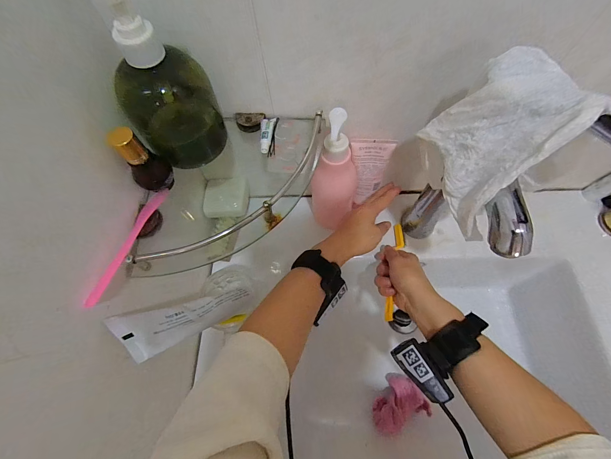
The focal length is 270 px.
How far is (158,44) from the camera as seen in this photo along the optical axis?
0.722 feet

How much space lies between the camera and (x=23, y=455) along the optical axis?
18.0 centimetres

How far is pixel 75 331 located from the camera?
21.4 cm

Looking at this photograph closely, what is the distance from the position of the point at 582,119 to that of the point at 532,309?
0.436 m

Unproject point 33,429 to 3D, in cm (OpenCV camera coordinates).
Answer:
(-18.6, 13.6, 18.6)

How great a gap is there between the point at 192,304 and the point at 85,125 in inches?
8.16

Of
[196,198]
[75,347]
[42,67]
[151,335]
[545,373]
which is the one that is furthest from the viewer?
[545,373]

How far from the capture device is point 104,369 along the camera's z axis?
240 mm

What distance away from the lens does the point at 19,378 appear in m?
0.177

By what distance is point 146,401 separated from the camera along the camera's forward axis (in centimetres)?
28.3

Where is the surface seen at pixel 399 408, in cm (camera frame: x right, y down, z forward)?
(15.4, 29.6, 45.1)

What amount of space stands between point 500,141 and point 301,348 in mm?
264

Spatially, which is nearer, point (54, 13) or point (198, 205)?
point (54, 13)

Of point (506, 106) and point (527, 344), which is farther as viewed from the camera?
point (527, 344)

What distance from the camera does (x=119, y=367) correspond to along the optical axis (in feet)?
0.834

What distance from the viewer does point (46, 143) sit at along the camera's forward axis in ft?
0.640

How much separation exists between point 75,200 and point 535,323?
68.8cm

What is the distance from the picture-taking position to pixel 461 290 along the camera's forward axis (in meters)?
0.584

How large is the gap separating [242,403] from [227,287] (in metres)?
0.233

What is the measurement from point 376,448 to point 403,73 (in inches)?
21.63

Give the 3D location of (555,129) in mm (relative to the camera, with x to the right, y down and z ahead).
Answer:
(188, -76, 206)

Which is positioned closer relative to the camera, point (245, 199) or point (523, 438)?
point (523, 438)

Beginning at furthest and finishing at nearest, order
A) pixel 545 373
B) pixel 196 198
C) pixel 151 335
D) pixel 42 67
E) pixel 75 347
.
pixel 545 373 → pixel 196 198 → pixel 151 335 → pixel 75 347 → pixel 42 67
